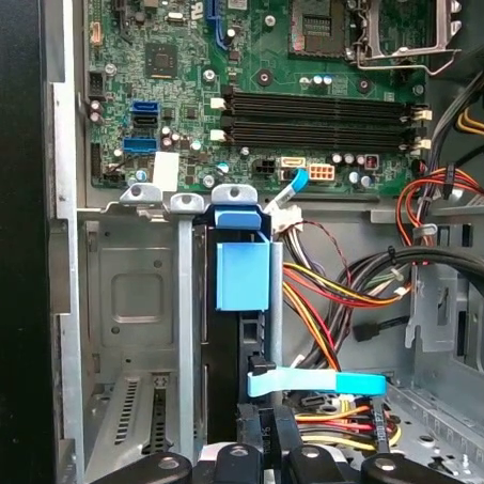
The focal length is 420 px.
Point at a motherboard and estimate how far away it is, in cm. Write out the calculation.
Position in the image: (212, 93)
Opposite edges: (89, 97), (422, 97)
Size in pixels = 422 - 89 = 333 px
Physical size ~ 24.0 cm
Depth = focal length * physical size / size in pixels = 420 * 24.0 / 333 = 30.3 cm
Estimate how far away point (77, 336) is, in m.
0.145
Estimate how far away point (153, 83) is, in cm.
28.5
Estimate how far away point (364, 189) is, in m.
0.318
